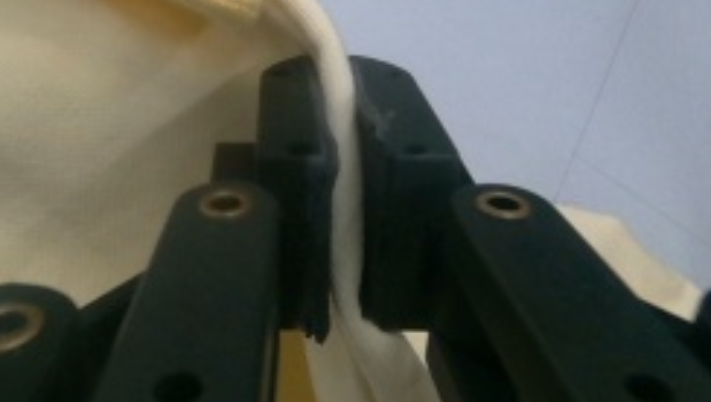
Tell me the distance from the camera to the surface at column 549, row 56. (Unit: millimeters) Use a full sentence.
The surface at column 549, row 56 appears at a camera distance of 283 millimeters.
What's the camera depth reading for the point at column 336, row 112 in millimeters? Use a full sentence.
From where the picture was taken, the point at column 336, row 112 is about 105 millimeters away.
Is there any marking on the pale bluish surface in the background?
Yes, thin dark lines run across it.
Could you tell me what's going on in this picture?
A black robotic gripper is pinching a fold of cream fabric between its two fingers above a pale surface.
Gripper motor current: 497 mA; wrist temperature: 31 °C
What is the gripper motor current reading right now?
497 mA
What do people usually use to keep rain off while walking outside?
An umbrella
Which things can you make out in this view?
A black two-fingered gripper, some cream-coloured fabric and a pale bluish surface with thin lines.
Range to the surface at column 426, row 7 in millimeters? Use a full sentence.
From where the picture was taken, the surface at column 426, row 7 is about 272 millimeters away.
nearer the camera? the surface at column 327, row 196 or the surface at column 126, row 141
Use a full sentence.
Checking the surface at column 327, row 196 against the surface at column 126, row 141, the one with less depth is the surface at column 327, row 196.
